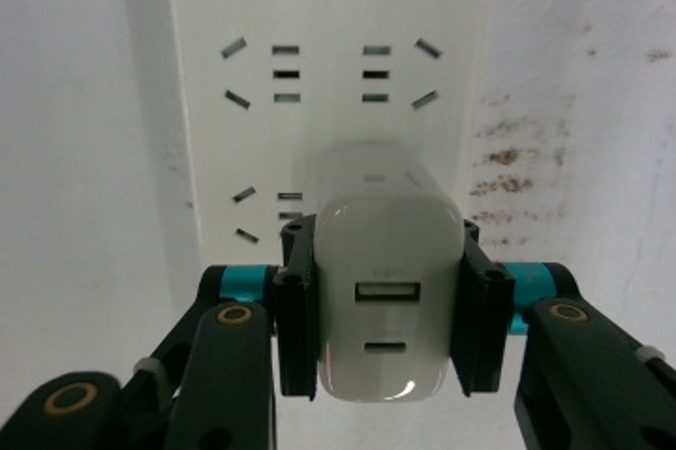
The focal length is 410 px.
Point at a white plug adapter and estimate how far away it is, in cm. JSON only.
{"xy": [387, 224], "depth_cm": 7.9}
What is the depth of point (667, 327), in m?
0.18
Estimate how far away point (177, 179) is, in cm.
15.1
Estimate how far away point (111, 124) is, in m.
0.14
